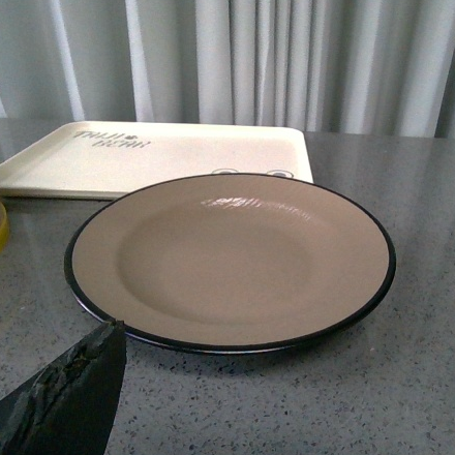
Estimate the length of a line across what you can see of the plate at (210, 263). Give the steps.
Physical size ≈ 21.3 cm
Opposite edges: (65, 263), (395, 263)
Size in the image = 395 − 65 = 330 px
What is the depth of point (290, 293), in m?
0.289
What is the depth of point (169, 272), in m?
0.313
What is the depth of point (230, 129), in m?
0.665
